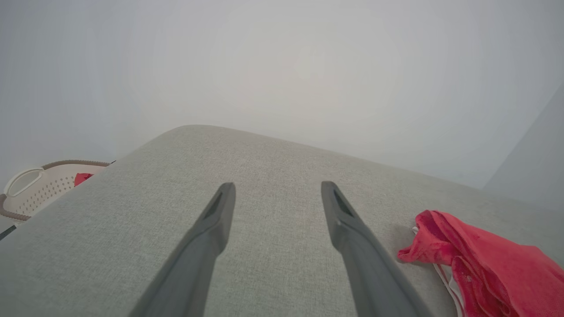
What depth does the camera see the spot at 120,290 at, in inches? It's roughly 7.2 in from the lens.
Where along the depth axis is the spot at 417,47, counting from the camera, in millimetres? 531 mm, roughly.
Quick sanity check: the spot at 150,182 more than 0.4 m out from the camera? No.
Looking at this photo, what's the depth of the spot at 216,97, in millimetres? The depth is 652 mm.
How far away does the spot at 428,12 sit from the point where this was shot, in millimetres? I'd estimate 493 mm.
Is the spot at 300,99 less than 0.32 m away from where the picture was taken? No.
